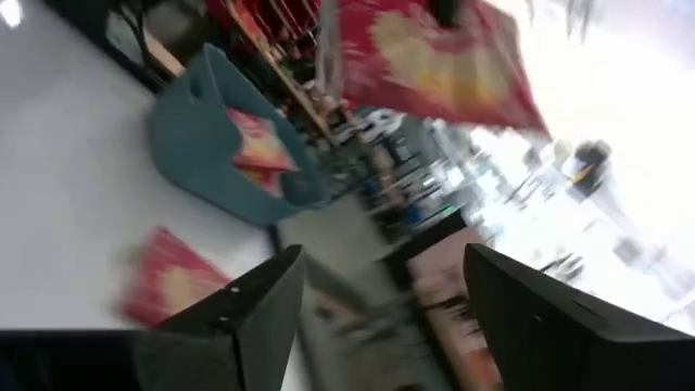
Along the tool axis, the red snack packet at (179, 278) sits beyond the tool tip by 19.0 centimeters.
The horizontal offset in the image from the tool tip to the teal basket at (197, 137) is 18.7 centimeters to the left.
The forward distance from the fingertips along the approach axis to the popcorn bag at (418, 68) is 14.5 centimeters.
